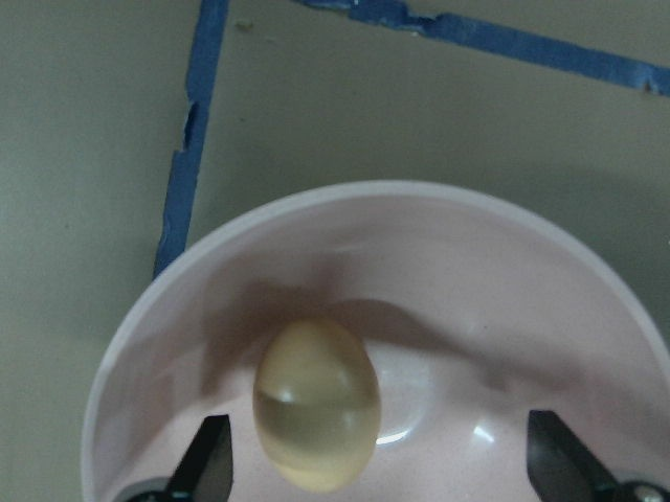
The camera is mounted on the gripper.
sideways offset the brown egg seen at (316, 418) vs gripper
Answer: left by 1.9 cm
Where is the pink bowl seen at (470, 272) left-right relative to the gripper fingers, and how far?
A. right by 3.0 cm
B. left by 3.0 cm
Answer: A
